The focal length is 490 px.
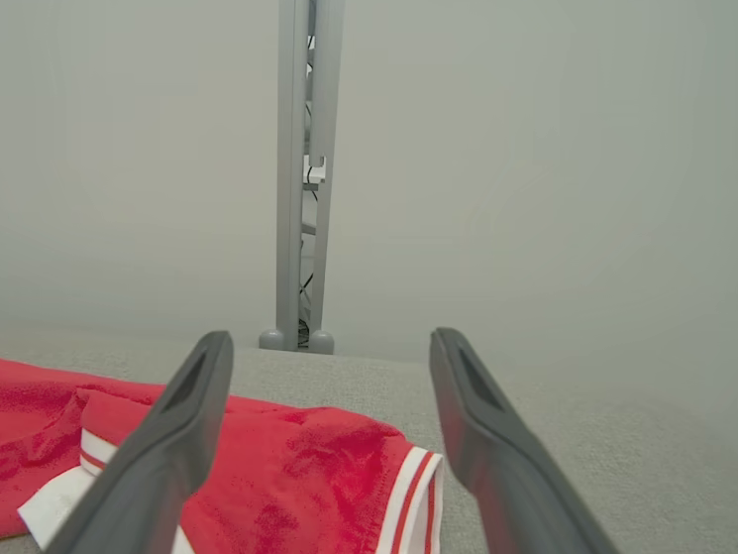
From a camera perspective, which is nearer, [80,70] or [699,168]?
[80,70]

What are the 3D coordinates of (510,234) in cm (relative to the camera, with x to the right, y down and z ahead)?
(19.9, -6.1, 71.8)

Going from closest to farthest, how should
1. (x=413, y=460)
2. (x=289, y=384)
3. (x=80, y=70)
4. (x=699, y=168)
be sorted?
(x=413, y=460) < (x=289, y=384) < (x=80, y=70) < (x=699, y=168)

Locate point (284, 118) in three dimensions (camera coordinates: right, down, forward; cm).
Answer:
(-11.2, -21.0, 63.7)

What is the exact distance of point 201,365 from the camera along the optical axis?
0.309 feet

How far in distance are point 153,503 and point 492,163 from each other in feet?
2.185

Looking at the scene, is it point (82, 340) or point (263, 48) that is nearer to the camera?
point (82, 340)

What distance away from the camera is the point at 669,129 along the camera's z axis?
0.670 m

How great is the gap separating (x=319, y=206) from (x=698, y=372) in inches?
25.69

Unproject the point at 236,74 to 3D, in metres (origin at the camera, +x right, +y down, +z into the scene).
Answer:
(-0.171, -0.260, 0.610)

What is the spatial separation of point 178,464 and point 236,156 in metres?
0.618

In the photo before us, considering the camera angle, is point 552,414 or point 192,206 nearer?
point 552,414

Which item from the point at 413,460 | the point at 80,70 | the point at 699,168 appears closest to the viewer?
the point at 413,460

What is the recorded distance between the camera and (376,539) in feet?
0.741

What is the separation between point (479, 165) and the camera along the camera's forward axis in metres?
0.679

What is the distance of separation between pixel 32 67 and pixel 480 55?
577 millimetres

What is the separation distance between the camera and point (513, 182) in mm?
690

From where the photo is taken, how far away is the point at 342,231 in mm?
708

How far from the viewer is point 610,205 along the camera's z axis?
70.7cm

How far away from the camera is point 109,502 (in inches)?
2.62

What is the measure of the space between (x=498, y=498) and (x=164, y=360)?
0.384 m

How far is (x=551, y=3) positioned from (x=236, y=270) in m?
0.539

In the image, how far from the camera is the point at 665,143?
26.66 inches
